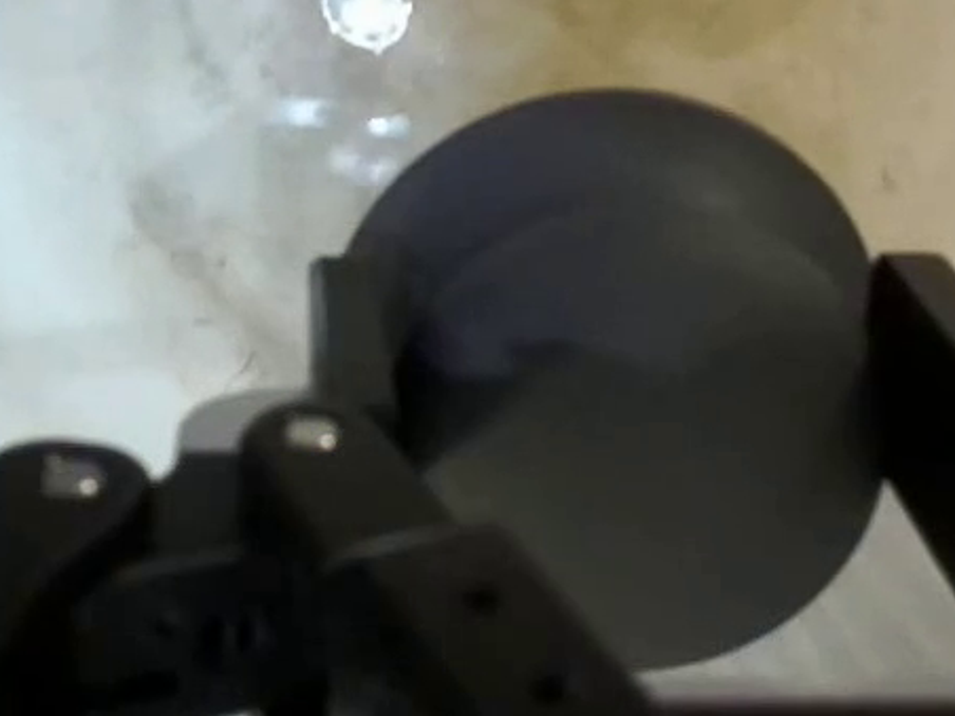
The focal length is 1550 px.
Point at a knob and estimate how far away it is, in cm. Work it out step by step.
Position in the image: (651, 459)
Opposite edges: (421, 158), (858, 541)
Apparent span = √((858 - 421)² + (541 - 158)²) = 581 px
Actual span ≈ 5.9 cm
Depth = focal length · actual span / apparent span = 1550 · 5.9 / 581 = 15.7 cm
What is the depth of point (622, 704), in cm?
8.8
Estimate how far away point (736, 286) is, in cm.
15.2
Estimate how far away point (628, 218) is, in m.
0.153
